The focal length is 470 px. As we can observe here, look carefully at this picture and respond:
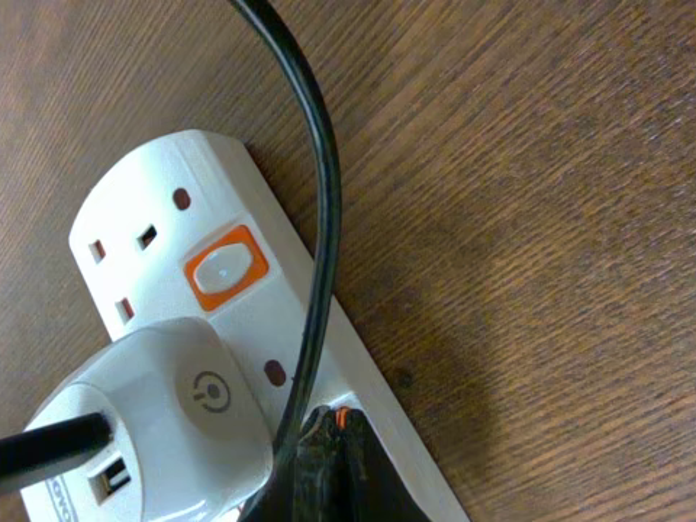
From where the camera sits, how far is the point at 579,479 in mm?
110

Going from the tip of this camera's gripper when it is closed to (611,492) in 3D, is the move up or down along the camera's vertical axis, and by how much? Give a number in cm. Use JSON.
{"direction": "down", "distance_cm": 1.8}

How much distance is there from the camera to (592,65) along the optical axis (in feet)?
0.344

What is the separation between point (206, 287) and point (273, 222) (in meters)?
0.026

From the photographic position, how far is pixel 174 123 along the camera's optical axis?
16.9 centimetres

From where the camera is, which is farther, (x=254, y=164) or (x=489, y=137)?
(x=254, y=164)

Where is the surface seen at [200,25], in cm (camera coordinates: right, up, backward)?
(-5.1, 8.2, -16.1)

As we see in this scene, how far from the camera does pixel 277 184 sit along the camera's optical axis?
147 millimetres

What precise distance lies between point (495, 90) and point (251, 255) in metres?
0.074

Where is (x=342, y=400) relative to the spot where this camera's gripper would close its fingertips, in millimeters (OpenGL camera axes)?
(0, 0, -21)

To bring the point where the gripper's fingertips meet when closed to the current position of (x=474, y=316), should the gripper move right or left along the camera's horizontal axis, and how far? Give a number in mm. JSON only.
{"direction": "right", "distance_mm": 34}

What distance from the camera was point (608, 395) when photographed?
0.106 meters

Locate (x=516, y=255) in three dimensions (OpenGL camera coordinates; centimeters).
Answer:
(4.1, 0.1, -11.5)

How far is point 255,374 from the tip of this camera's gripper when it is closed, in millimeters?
32

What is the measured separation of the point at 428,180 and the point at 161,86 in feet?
0.361

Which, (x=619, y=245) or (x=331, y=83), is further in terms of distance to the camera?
(x=331, y=83)

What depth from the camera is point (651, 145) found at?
0.100 meters

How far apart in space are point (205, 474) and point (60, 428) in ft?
0.094

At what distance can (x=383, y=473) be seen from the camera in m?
0.066

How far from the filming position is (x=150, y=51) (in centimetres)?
17.3

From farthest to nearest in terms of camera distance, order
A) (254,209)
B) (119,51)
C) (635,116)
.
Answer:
(119,51)
(254,209)
(635,116)

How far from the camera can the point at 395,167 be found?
0.422ft

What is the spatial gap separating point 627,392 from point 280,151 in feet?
0.369

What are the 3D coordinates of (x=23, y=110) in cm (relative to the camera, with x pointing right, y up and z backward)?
(-15.2, 7.1, -21.7)

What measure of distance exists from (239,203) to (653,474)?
11.7cm

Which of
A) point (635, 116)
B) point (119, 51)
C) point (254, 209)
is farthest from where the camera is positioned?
point (119, 51)

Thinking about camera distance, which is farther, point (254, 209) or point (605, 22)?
point (254, 209)
